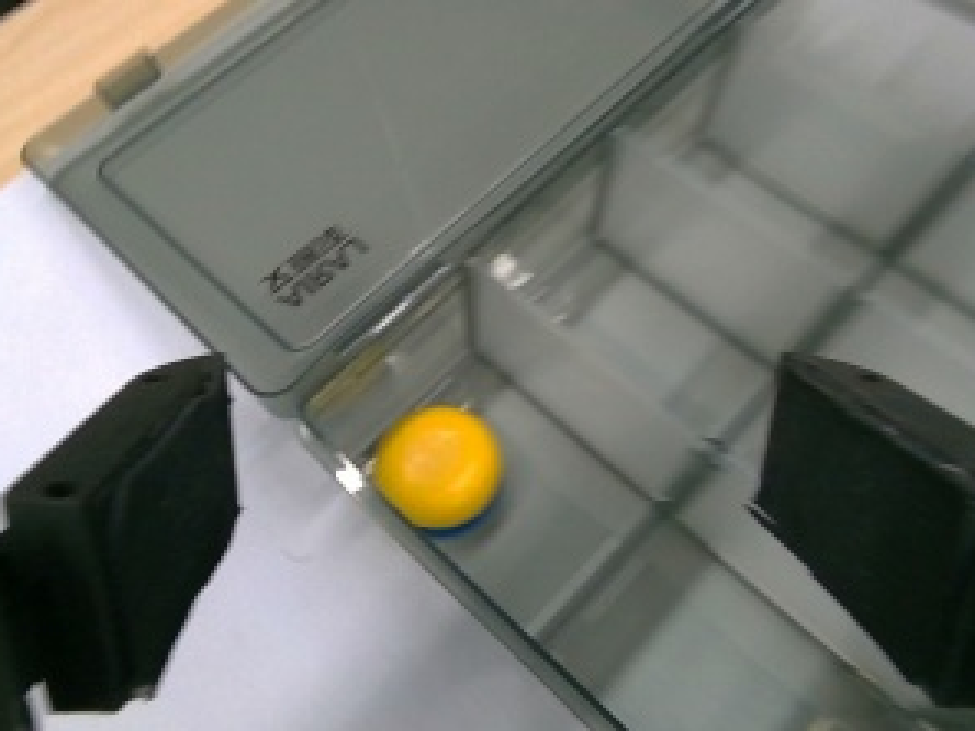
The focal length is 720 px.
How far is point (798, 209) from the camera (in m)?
0.20
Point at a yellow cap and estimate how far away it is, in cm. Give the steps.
Position in the image: (439, 452)
Edge pixels: (400, 424), (483, 508)
Span in pixels = √((483 − 400)² + (508 − 424)²) = 118 px
Actual span ≈ 2.7 cm
Distance = focal length × actual span ÷ span in pixels = 720 × 2.7 ÷ 118 = 16.5 cm
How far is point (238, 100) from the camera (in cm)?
22.8
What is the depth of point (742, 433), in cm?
17.7
